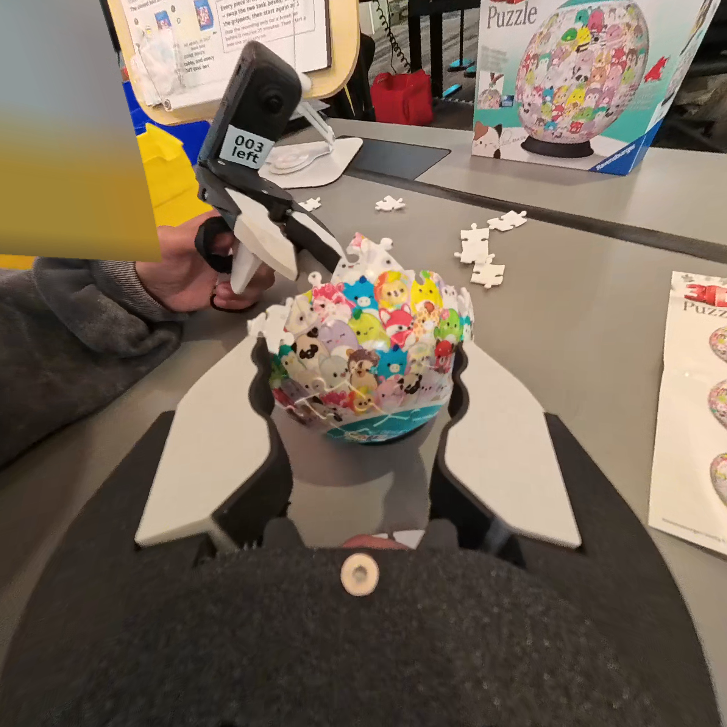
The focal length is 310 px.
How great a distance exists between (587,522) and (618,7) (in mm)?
430

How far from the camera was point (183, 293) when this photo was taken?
11.39 inches

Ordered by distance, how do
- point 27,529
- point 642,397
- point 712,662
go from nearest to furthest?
point 712,662, point 642,397, point 27,529

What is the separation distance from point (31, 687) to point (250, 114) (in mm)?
308

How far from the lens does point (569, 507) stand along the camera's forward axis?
63mm

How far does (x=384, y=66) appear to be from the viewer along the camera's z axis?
11.222 ft

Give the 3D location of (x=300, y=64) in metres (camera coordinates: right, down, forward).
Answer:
(-0.074, -0.351, 0.359)

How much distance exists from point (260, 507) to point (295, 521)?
0.489 feet

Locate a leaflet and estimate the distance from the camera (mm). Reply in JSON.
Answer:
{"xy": [700, 393], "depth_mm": 190}

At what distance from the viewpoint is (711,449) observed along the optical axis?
17.2 centimetres

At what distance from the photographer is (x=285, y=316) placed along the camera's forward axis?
0.439ft

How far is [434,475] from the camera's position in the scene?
0.08 meters

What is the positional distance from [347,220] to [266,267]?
0.17m

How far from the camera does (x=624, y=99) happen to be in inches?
11.63

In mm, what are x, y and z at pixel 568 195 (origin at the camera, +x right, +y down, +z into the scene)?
(226, -185, 336)

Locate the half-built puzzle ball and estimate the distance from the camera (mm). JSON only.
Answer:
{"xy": [370, 354], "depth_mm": 122}

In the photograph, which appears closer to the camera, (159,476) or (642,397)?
(159,476)

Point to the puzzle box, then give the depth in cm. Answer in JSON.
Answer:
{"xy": [570, 78], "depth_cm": 31.2}

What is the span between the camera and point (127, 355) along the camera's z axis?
0.29 metres

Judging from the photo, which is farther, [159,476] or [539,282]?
[539,282]
